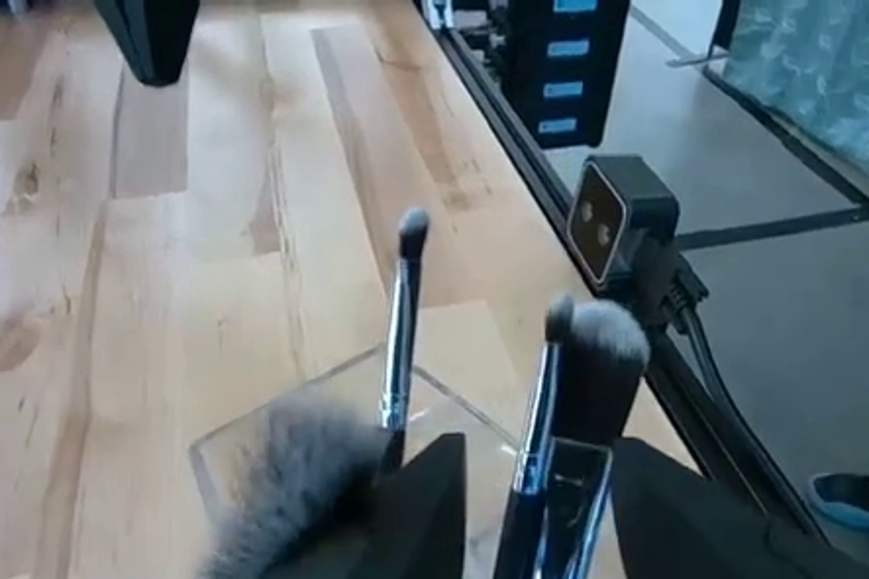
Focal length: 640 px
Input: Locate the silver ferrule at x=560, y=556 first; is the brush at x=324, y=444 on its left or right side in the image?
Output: left
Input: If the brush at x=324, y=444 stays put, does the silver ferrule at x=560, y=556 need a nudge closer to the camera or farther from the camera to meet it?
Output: closer
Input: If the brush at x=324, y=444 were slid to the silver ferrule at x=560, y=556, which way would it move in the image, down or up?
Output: down
